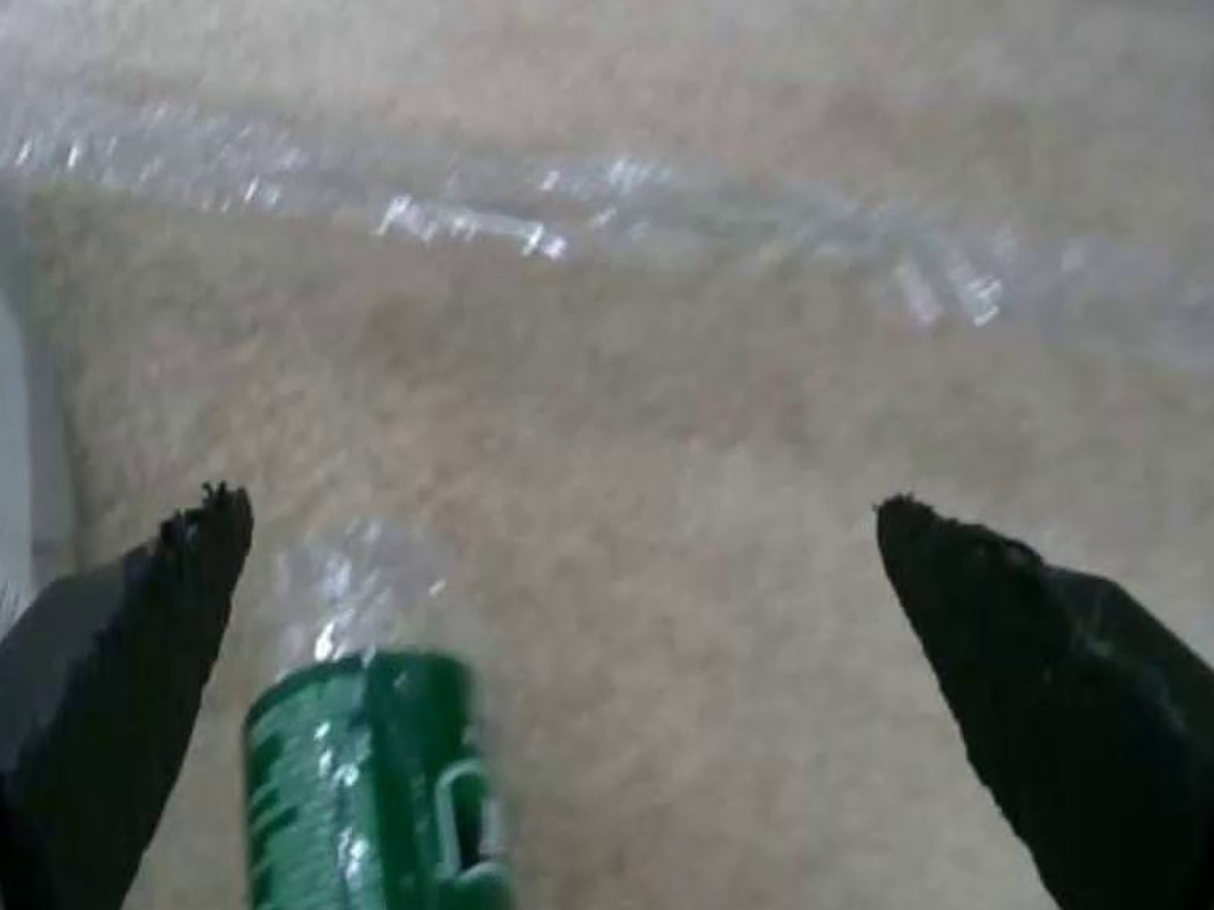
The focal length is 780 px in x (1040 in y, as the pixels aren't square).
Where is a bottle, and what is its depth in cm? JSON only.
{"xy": [379, 878], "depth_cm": 15.0}
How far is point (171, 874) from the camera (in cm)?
22.1
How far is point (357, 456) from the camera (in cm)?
28.1
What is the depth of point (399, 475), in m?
0.277
